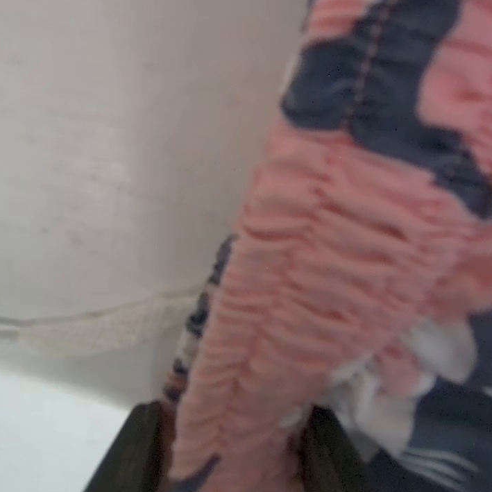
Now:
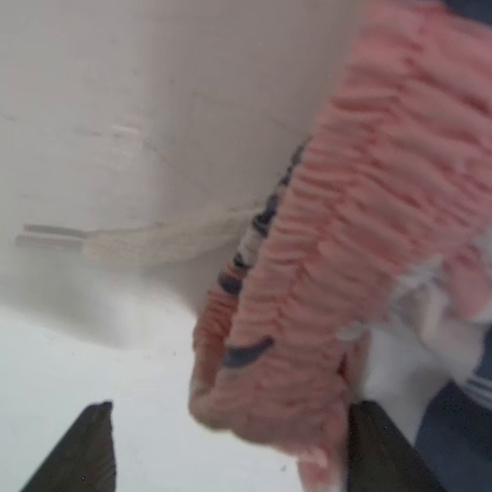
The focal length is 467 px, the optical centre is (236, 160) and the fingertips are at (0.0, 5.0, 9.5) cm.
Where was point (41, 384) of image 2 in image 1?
out of view
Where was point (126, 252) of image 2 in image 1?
[64, 342]
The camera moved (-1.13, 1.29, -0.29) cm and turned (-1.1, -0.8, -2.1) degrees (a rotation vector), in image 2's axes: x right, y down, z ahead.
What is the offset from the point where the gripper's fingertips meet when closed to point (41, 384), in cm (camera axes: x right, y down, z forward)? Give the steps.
Same point in image 1: out of view, so can't triangulate
Depth by eye ≈ 11.5 cm
Right of the camera ≈ -4.8 cm
Down from the camera ≈ 5.2 cm
From the fingertips = (right, down, depth) − fingertips = (-4.8, 5.2, 11.5) − (0.0, 5.0, 9.5) = (-4.8, 0.2, 2.0) cm
Between the fingers? no
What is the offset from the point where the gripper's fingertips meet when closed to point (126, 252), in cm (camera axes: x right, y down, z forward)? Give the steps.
Same point in image 1: (64, 342)
Lens distortion: small
Corrected for the turn = (64, 342) rotated by (1.1, 0.8, 2.1) degrees = (66, 325)
Parallax in y = 325 − 252 = 73 px
Pixels from centre = 325 − 160 = 165 px
Depth = (focal length × move down − pixels from centre × move ahead) ÷ parallax = (467 × 1.29 − 165 × (-0.29)) ÷ 73 = (602.43 − (-47.85)) ÷ 73 = 650.28 ÷ 73 = 8.9 cm
Right of the camera = (x − centre x) × depth ÷ focal length = (126 − 236) × 8.9 ÷ 467 = -2.1 cm
Down from the camera = (y − centre y) × depth ÷ focal length = (252 − 160) × 8.9 ÷ 467 = 1.8 cm
From the fingertips = (right, down, depth) − fingertips = (-2.1, 1.8, 8.9) − (0.0, 5.0, 9.5) = (-2.1, -3.2, -0.6) cm
Between the fingers? no
